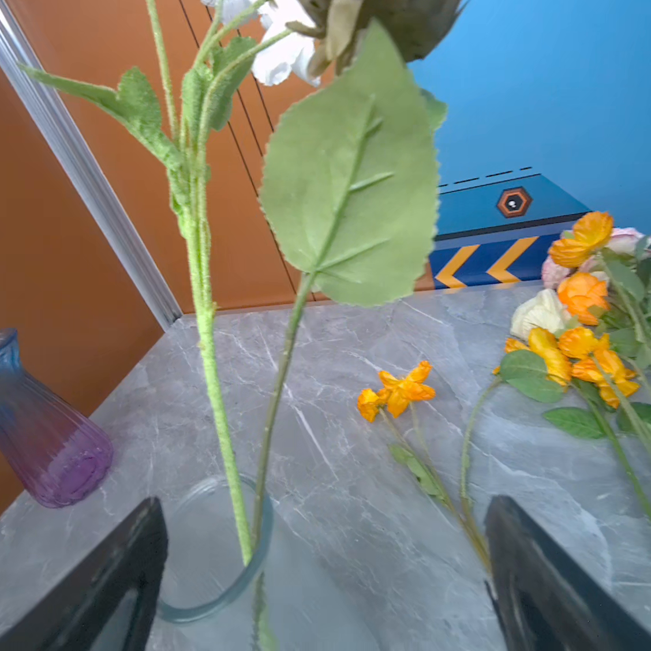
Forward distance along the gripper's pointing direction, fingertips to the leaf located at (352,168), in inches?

3.0

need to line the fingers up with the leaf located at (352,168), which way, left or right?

right

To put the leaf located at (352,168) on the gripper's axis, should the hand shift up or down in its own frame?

up

